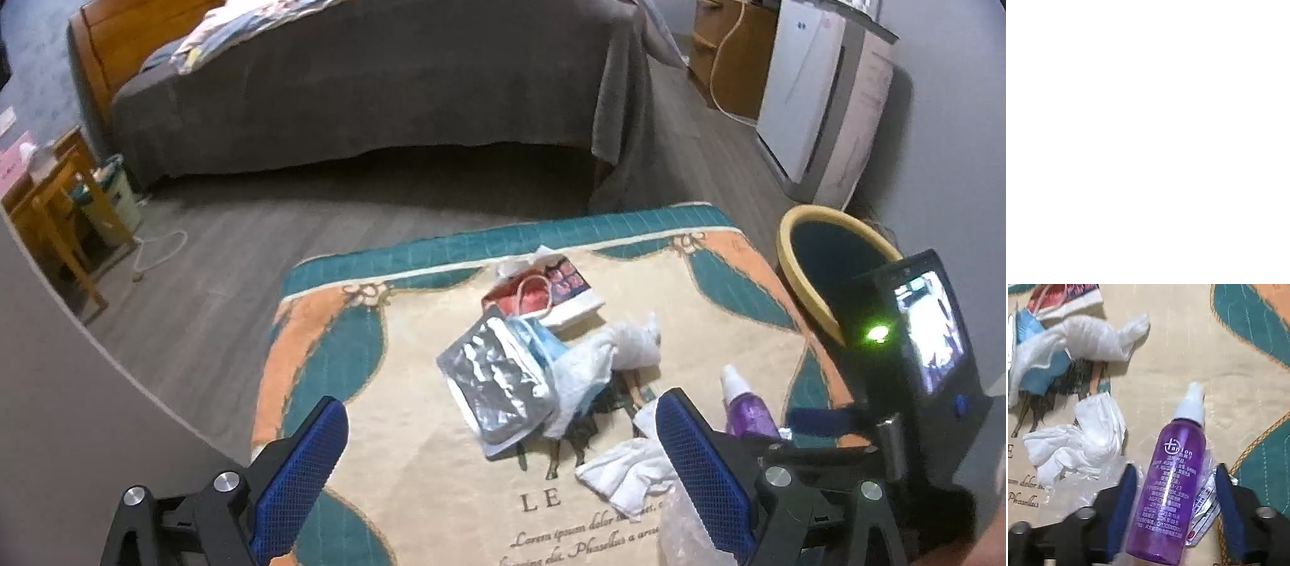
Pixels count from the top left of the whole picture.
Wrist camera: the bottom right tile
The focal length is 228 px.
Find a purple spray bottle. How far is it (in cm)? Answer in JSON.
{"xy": [1166, 488], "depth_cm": 11.8}
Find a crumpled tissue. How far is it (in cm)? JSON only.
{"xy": [1083, 440], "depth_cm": 15.5}
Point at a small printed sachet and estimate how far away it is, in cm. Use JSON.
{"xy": [1203, 506], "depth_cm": 14.1}
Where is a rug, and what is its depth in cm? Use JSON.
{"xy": [1252, 352], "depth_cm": 18.2}
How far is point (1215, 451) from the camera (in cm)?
16.0
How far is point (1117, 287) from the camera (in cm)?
20.8
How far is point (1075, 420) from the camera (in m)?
0.170
